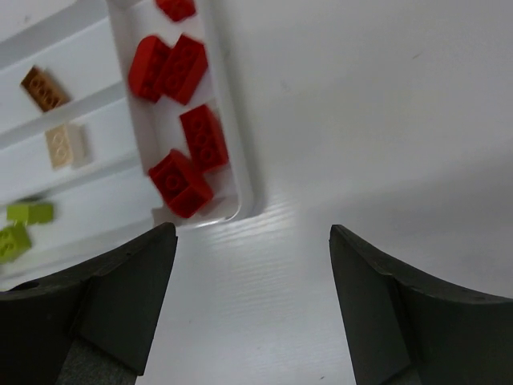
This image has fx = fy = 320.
**If the camera were level and pointing due south, would the red lego at [152, 52] be toward the east or west?**
East.

**When handing tools across in bottom-to-top image order, which of the red lego at [152, 52] or the yellow-green lego at [27, 212] passes over first?**
The yellow-green lego.

**After rotating the frame by 180°, which direction from the yellow-green lego at [27, 212], left or right, would you look to find the red lego at [152, 52]?**
Left.

**If this photo were cut into a left photo and a right photo, which one, left or right, would the yellow-green lego at [27, 212] mostly be missing from?**
Right.

